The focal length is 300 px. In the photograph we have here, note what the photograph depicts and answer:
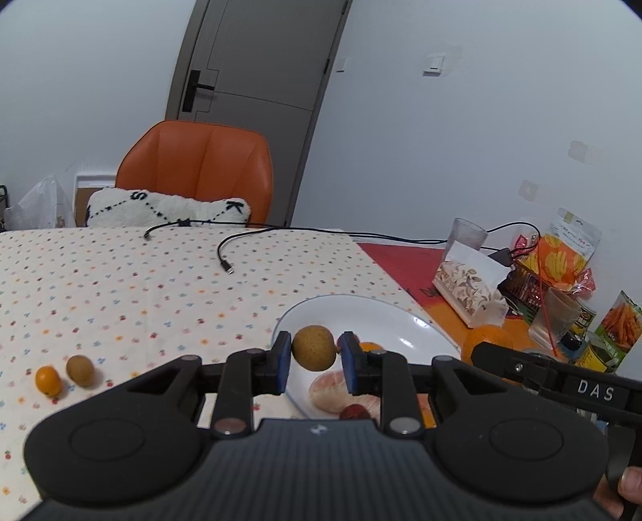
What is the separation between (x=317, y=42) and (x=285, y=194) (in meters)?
0.993

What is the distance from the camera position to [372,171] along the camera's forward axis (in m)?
1.256

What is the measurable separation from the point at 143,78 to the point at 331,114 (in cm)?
106.1

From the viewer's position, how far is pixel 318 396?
9.16 inches

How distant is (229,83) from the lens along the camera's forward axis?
1.321 meters

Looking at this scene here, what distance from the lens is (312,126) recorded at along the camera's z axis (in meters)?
1.671

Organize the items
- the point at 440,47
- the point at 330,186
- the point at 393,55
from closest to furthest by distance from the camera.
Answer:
1. the point at 440,47
2. the point at 393,55
3. the point at 330,186

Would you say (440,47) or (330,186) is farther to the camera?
(330,186)

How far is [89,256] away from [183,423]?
1.300 feet

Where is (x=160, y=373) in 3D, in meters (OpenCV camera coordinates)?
(-0.051, 0.034, 0.083)

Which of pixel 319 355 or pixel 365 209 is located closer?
pixel 319 355

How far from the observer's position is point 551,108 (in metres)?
0.559

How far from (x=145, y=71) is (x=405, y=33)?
127.6cm

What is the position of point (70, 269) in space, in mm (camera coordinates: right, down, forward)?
(-321, 2, 289)

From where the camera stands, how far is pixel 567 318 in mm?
387

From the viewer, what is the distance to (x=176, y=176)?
0.775m

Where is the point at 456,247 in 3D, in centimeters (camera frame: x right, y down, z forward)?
(25.7, -3.9, 51.4)

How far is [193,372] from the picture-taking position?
85mm

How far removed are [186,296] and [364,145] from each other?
1.208 meters

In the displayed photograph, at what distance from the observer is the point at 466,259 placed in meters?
0.482

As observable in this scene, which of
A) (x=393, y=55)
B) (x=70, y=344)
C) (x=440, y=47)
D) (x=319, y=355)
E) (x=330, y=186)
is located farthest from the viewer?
(x=330, y=186)

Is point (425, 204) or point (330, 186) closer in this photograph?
point (425, 204)

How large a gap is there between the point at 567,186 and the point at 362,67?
3.801 feet
